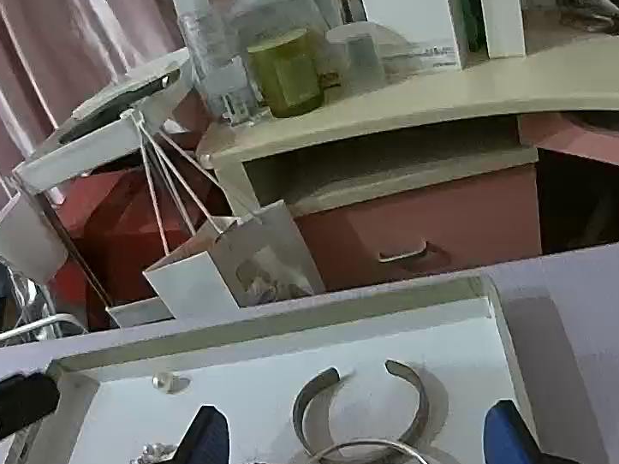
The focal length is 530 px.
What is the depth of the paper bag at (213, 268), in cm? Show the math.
Physical span ≈ 19.8 cm
Opposite edges: (152, 285), (305, 245)
Span in pixels = √((305 - 152)² + (285 - 245)²) = 158 px
Depth = focal length · physical span / span in pixels = 530 · 19.8 / 158 = 66.4 cm
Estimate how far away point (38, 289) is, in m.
0.784
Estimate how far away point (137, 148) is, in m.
0.560
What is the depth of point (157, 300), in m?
0.703
